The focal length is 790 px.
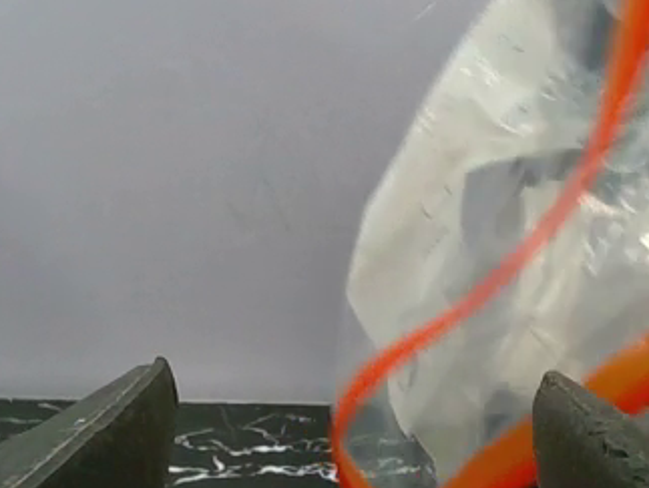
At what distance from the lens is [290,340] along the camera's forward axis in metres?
0.85

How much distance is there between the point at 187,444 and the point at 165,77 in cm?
35.2

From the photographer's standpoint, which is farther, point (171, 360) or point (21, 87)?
point (171, 360)

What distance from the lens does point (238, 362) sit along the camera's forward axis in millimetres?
866

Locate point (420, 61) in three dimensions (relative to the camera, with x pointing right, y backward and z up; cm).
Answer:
(9.1, -75.1, 17.1)

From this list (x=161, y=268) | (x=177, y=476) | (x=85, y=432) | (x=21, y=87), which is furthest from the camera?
(x=161, y=268)

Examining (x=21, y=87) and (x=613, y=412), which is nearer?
(x=613, y=412)

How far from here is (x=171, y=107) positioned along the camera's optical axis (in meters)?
0.77

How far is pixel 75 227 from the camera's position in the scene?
82.0 cm

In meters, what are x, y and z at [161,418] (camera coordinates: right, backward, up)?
(-0.030, -0.143, -0.032)

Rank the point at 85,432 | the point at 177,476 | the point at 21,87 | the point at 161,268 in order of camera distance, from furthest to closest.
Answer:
the point at 161,268 → the point at 21,87 → the point at 177,476 → the point at 85,432

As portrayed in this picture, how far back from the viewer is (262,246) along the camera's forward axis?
82.0cm

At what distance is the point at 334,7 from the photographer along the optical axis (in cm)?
73.6

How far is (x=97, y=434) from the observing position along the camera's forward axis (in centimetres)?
11.1

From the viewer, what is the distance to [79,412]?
12.2 centimetres

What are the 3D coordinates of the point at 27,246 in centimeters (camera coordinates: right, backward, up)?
(-30.8, -82.9, -0.3)

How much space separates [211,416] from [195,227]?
0.19m

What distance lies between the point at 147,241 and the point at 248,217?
0.11 metres

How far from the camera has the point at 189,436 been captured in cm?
76.5

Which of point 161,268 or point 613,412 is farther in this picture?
point 161,268

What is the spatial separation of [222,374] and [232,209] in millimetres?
191

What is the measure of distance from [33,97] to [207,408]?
352 millimetres

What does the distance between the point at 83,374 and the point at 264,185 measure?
300mm
